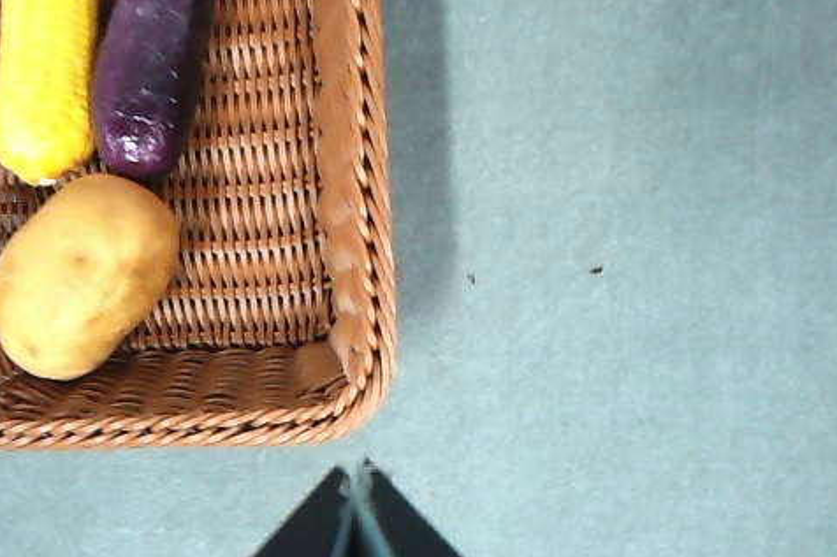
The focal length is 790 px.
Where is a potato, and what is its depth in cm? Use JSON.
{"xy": [87, 267], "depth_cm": 30.0}
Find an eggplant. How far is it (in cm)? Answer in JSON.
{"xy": [152, 51], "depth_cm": 31.0}
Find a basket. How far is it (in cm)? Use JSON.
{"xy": [266, 347], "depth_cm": 35.9}
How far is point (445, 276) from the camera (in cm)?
35.4
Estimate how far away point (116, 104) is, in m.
0.31
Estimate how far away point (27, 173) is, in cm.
31.8
